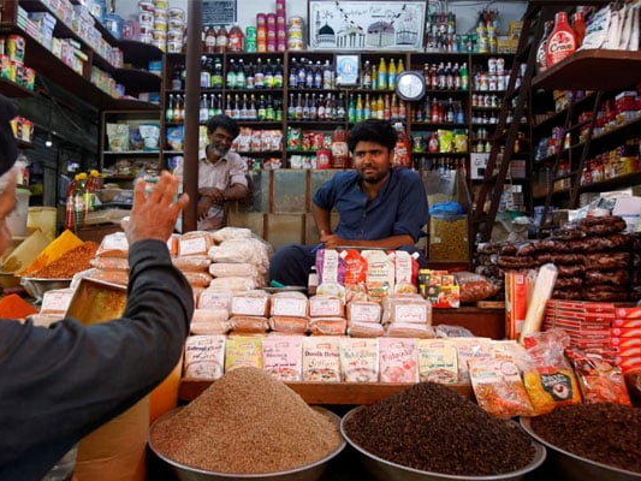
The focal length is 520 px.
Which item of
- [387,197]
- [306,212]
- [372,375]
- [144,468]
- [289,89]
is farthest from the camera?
[289,89]

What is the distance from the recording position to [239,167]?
3925 mm

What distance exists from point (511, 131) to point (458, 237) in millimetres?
849

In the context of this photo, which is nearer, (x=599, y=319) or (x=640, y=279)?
(x=599, y=319)

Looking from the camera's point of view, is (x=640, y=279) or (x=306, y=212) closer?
(x=640, y=279)

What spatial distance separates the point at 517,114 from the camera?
357cm

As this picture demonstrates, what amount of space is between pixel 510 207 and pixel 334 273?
4122 millimetres

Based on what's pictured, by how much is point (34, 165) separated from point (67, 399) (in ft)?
17.6

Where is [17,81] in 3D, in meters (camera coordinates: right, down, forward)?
(-2.13, -1.12, 3.71)

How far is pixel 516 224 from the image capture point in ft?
15.7

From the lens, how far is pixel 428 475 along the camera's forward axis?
1127 mm

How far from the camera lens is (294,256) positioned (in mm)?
2614

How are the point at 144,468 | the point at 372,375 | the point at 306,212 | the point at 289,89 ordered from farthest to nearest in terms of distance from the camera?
1. the point at 289,89
2. the point at 306,212
3. the point at 372,375
4. the point at 144,468

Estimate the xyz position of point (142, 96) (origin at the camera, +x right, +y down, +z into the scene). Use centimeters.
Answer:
(-203, -165, 599)

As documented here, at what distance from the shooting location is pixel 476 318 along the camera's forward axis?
2035mm

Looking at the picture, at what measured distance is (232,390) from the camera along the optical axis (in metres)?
1.42

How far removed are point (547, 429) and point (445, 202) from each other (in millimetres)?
2821

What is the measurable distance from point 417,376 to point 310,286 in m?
0.68

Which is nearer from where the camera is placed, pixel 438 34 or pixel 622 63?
pixel 622 63

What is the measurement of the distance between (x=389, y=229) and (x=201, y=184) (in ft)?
5.89

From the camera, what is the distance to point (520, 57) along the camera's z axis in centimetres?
395

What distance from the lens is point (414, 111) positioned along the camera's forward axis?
19.2ft

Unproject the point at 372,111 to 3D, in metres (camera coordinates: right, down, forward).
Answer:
(0.58, -1.45, 5.78)
